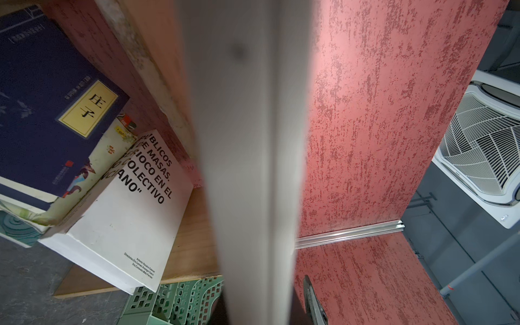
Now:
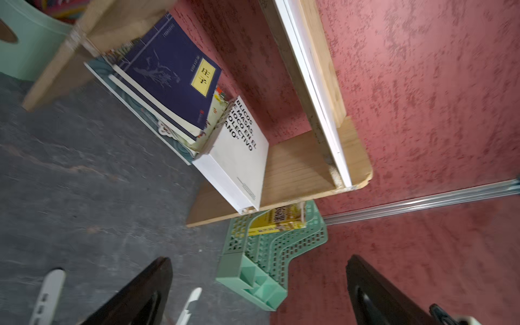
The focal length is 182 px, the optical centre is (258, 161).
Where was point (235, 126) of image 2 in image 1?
[138, 174]
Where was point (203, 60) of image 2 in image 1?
[98, 83]
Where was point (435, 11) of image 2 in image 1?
[355, 87]
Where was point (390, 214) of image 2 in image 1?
[313, 245]
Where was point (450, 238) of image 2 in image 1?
[356, 269]
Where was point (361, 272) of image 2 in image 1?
on the gripper
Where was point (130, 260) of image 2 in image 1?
out of view
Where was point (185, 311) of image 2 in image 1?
out of view
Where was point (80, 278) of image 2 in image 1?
out of view
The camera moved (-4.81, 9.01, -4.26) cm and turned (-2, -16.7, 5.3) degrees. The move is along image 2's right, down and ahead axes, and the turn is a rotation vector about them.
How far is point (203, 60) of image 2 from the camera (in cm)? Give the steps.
Match in image 1: (98, 83)
Lens distortion: small, but non-square pixels can throw off triangulation
Depth: about 37.3 cm
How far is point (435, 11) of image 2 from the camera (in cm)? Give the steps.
Match in image 1: (355, 87)
Lens distortion: small, but non-square pixels can throw off triangulation
Depth: about 36.3 cm
